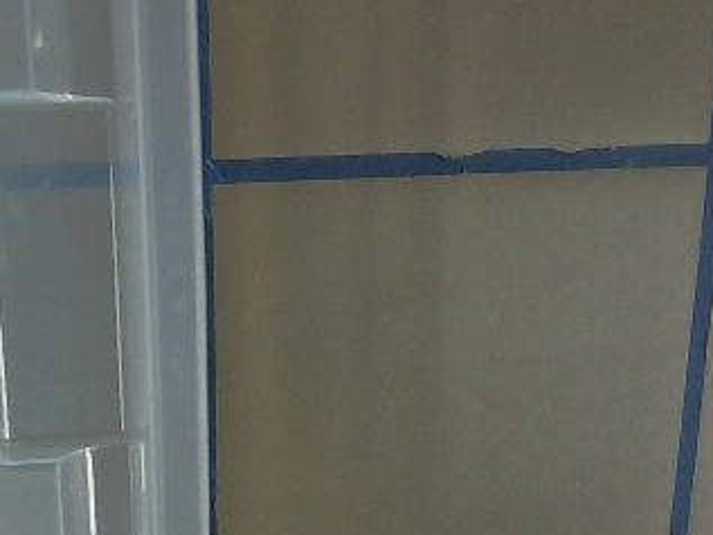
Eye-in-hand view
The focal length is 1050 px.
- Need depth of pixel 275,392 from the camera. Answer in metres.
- 0.456 metres
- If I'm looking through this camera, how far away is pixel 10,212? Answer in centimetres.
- 40.6 centimetres
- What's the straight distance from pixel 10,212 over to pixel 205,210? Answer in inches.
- 3.1 inches
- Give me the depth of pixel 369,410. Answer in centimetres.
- 47.1 centimetres
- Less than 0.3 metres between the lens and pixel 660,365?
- nope
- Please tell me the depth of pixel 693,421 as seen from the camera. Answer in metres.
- 0.526 metres
